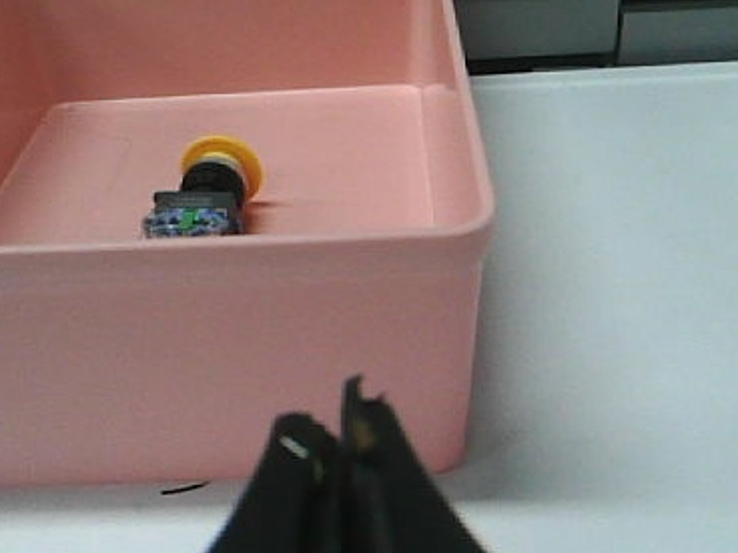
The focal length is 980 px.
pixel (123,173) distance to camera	50.3 cm
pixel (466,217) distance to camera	31.3 cm
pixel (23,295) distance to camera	27.7 cm
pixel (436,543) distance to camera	8.5 cm
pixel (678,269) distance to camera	41.9 cm
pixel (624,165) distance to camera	49.0 cm
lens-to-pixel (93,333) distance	28.7 cm
